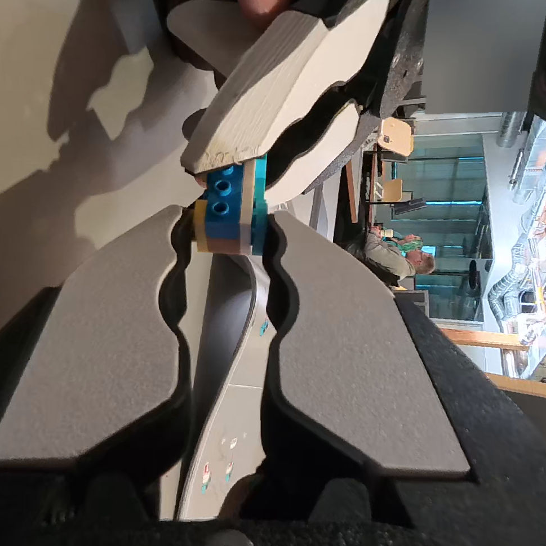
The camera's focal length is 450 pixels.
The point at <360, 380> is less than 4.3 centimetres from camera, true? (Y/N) N
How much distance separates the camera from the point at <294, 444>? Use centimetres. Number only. 7.4
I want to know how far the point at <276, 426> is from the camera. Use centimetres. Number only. 7.5
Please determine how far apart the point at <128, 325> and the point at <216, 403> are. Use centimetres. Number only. 18.0
